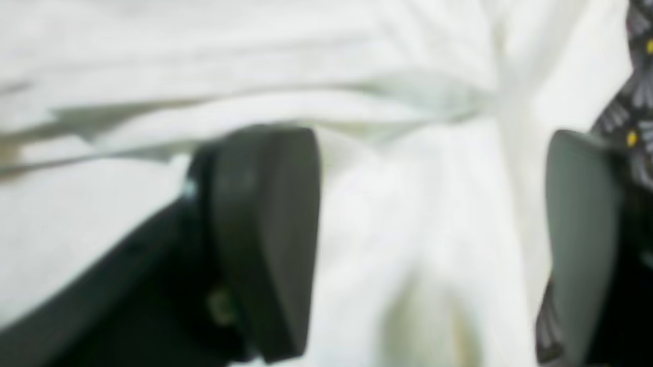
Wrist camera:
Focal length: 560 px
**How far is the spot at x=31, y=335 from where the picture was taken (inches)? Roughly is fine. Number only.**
3

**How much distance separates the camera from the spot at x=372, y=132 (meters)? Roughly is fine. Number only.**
0.18

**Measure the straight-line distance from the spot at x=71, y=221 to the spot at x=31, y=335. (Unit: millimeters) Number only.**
132

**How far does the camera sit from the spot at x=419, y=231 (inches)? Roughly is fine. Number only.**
7

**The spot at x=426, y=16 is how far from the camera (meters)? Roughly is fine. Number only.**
0.17

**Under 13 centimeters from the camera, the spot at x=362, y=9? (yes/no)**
No.

